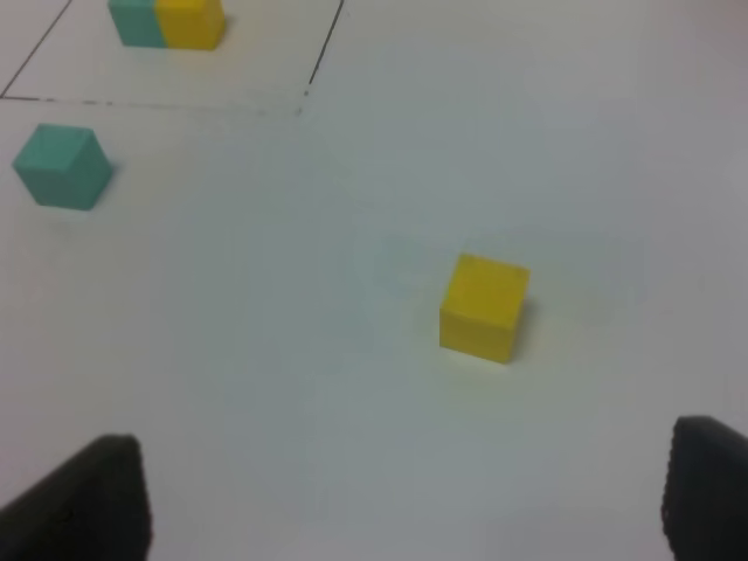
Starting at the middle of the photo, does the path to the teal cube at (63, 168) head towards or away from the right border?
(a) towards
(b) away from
(b)
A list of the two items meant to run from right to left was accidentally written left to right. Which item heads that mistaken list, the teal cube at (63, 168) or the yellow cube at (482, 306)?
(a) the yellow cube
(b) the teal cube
(b)
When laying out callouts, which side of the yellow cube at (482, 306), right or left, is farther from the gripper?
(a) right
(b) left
(a)
